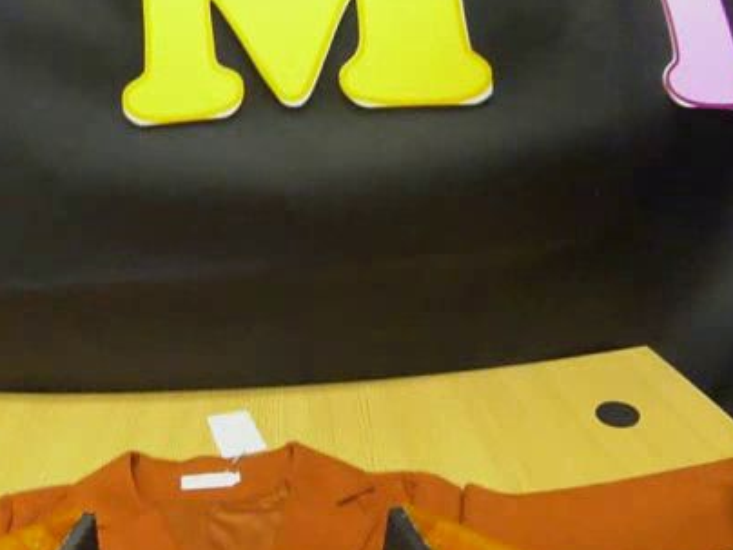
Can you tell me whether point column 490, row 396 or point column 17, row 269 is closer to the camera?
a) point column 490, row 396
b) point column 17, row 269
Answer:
b)
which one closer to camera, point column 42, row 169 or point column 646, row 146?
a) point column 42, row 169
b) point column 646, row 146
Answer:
a)
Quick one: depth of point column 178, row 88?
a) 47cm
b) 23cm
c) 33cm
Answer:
a)
